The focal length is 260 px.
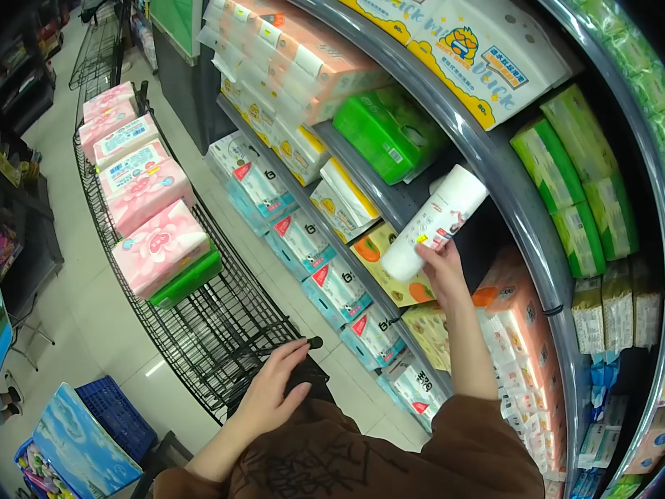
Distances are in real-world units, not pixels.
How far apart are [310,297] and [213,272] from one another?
0.882 metres

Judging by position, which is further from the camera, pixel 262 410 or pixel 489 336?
pixel 489 336

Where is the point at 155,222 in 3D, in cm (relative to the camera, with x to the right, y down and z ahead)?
(-25.4, -4.4, 30.3)

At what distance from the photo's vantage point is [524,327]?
1.499 ft

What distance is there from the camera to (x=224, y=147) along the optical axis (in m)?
1.238

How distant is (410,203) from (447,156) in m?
0.191

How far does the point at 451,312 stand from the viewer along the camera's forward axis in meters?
0.417

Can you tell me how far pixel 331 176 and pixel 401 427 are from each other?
1779mm

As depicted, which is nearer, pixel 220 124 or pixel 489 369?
pixel 489 369

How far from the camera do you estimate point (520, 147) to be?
375mm

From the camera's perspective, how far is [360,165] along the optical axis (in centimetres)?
60.8

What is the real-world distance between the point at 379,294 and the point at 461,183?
62.8cm

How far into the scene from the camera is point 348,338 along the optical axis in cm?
130.2

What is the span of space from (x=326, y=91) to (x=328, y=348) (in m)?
1.366

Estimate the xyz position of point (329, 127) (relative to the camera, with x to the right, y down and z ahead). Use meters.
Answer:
(-0.006, -0.310, 0.597)

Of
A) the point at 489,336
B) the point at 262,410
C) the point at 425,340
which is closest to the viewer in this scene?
the point at 262,410

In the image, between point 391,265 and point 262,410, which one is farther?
point 391,265

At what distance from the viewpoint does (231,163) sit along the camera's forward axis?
4.061 ft

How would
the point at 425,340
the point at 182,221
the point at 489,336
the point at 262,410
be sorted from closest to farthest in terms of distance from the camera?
the point at 262,410 → the point at 182,221 → the point at 489,336 → the point at 425,340

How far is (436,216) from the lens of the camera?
41.5 cm

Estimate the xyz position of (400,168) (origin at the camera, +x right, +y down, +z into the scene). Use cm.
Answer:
(15.2, -18.4, 54.2)

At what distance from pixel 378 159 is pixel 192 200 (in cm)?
41.3

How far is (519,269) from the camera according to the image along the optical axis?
0.601 metres
